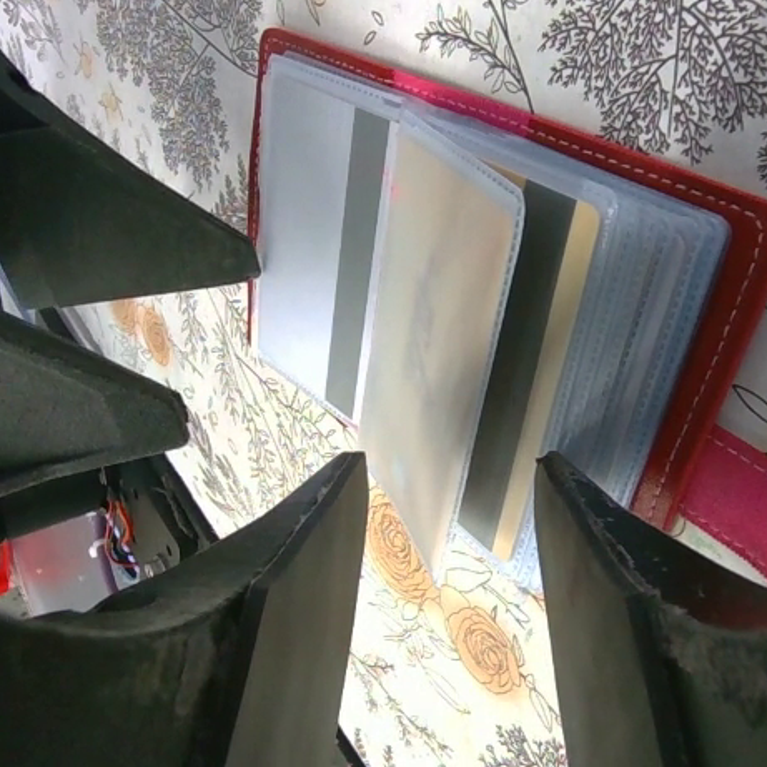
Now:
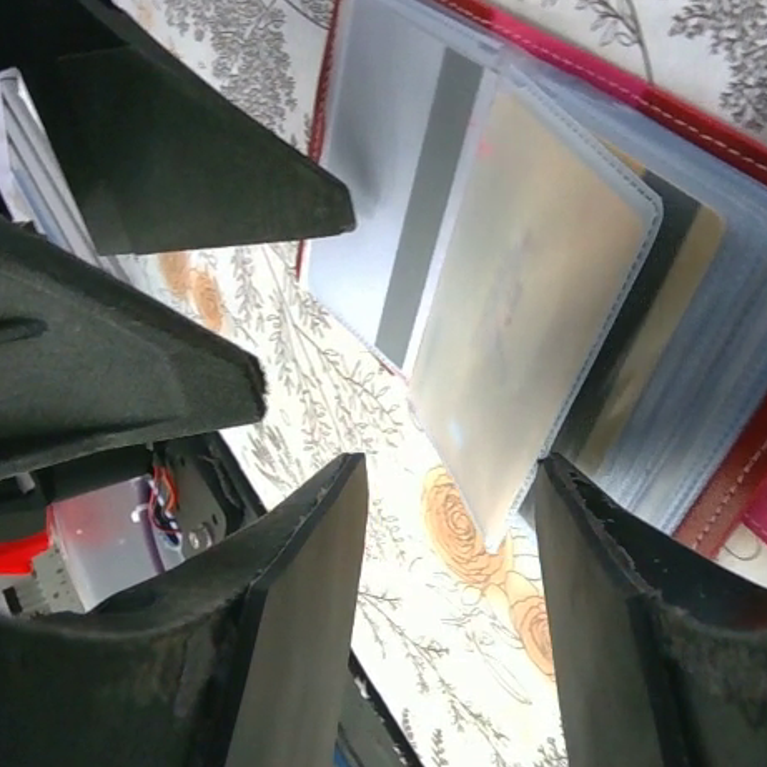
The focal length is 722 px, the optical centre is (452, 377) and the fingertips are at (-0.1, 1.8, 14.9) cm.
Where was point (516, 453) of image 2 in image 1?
[448, 466]
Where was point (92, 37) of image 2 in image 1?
[14, 119]
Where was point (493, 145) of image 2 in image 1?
[399, 185]
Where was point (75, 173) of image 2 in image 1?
out of view
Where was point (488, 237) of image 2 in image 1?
[401, 267]
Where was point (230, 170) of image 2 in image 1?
[145, 229]
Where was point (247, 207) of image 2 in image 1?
[161, 261]
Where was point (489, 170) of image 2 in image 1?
[399, 209]
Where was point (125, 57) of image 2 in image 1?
[45, 136]
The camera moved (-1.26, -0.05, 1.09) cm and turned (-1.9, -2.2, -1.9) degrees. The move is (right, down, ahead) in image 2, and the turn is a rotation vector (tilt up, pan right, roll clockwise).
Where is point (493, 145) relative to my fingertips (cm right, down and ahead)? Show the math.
Same point in image 1: (399, 185)
Lens distortion: small
Without the rotation = (399, 185) rotated by (1.9, 2.2, 1.9) degrees = (433, 158)
Parallax in x = 433 - 493 = -60 px
Pixels from centre = 433 - 452 = -19 px
Depth = (focal length * move right - pixels from centre * move ahead) / parallax = (722 * (-1.26) - (-19) * 1.09) / (-60) = (-909.72 - (-20.71)) / (-60) = -889.01 / (-60) = 14.8 cm
Right of the camera = (x - centre x) * depth / focal length = (493 - 452) * 14.8 / 722 = 0.8 cm
Down from the camera = (y - centre y) * depth / focal length = (145 - 377) * 14.8 / 722 = -4.8 cm
Offset = (right, down, depth) - fingertips = (0.8, -4.8, 14.8) - (-0.1, 1.8, 14.9) = (0.9, -6.6, -0.1) cm
Would closing now pinch that exact spot? no
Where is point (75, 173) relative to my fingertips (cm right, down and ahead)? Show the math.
Same point in image 1: out of view, so can't triangulate
Depth: about 18.7 cm
Right of the camera = (x - centre x) * depth / focal length = (75 - 452) * 18.7 / 722 = -9.8 cm
Down from the camera = (y - centre y) * depth / focal length = (173 - 377) * 18.7 / 722 = -5.3 cm
Offset = (right, down, depth) - fingertips = (-9.8, -5.3, 18.7) - (-0.1, 1.8, 14.9) = (-9.7, -7.1, 3.8) cm
Would closing now pinch that exact spot? no
